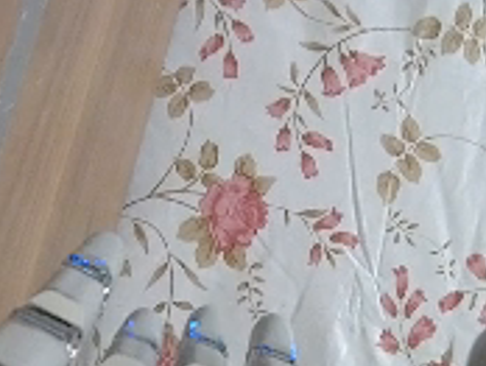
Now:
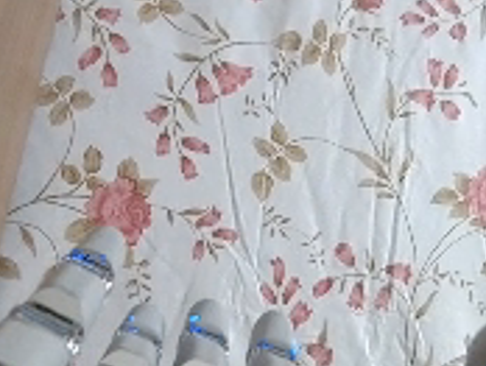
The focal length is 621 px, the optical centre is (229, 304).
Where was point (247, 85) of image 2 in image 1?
[377, 76]
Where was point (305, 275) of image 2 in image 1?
[432, 287]
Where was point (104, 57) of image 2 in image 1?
[227, 46]
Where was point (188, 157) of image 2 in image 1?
[309, 154]
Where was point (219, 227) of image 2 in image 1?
[338, 231]
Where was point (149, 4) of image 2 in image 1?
out of view
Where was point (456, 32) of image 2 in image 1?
out of view
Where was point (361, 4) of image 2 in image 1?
out of view
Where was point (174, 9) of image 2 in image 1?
out of view
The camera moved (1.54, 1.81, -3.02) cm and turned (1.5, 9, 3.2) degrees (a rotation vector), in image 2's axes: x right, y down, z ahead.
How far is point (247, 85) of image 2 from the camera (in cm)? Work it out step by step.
Same point in image 1: (377, 76)
Lens distortion: small, but non-square pixels can throw off triangulation
Depth by eye ≈ 57.9 cm
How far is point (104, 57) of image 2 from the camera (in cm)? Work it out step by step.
Same point in image 1: (227, 46)
Lens distortion: small, but non-square pixels can throw off triangulation
Depth by eye ≈ 55.7 cm
